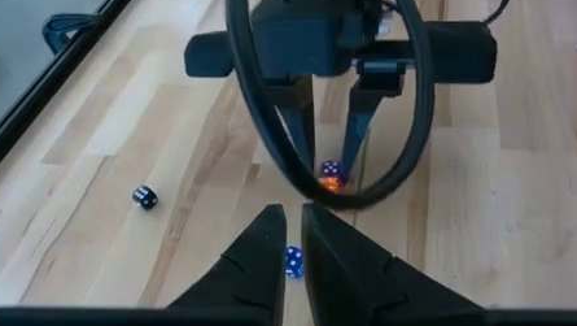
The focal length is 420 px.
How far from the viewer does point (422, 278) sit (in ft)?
0.229

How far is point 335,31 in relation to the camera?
0.193 metres

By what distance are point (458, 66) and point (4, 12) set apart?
12.418ft

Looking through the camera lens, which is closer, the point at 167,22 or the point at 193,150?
the point at 193,150

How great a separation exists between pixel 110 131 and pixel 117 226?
0.379 feet

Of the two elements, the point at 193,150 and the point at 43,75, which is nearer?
the point at 193,150

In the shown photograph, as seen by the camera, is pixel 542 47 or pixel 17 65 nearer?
pixel 542 47

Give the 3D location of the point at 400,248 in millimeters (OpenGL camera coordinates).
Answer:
(67, -52, -264)

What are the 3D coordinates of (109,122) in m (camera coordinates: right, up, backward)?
(-0.179, 0.040, -0.405)

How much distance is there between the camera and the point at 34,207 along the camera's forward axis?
352 mm

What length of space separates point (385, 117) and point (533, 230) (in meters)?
0.126

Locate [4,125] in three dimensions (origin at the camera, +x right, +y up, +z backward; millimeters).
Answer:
(-302, 40, -419)

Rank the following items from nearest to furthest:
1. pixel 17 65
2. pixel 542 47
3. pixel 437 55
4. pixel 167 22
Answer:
pixel 437 55 < pixel 542 47 < pixel 167 22 < pixel 17 65

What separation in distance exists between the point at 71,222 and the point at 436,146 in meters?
0.289

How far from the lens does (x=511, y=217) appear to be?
26.2cm

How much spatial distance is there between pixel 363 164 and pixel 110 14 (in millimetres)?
421

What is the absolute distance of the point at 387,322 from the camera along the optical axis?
0.058m

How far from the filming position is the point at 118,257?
301 mm

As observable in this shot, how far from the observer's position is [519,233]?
0.255 metres

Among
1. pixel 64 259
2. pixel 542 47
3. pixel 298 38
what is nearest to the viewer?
pixel 298 38

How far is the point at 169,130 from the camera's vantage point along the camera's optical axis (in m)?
0.377

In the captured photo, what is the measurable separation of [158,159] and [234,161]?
0.232 feet

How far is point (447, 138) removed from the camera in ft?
1.009
